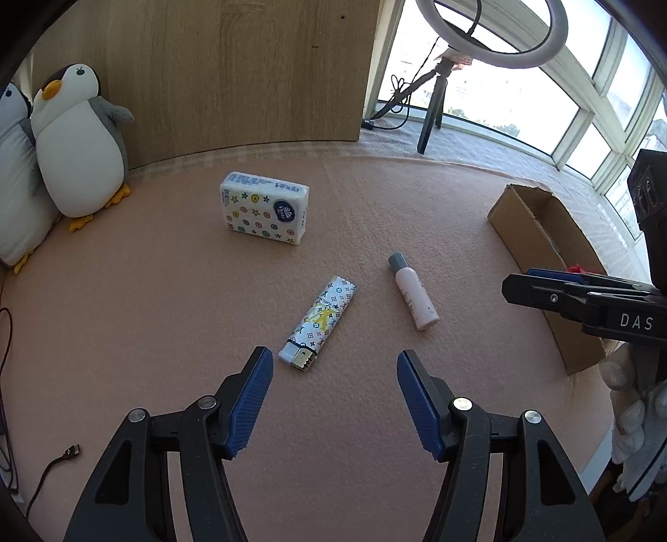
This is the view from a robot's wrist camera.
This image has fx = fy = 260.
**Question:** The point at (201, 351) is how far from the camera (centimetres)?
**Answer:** 16.8cm.

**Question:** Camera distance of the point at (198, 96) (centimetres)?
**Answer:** 23.7cm.

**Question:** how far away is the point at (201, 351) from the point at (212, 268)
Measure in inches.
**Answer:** 2.9in.

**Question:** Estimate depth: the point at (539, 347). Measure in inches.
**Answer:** 8.5in.

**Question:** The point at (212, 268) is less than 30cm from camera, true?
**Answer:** Yes.

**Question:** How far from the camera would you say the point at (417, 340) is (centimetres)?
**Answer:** 20.1cm.

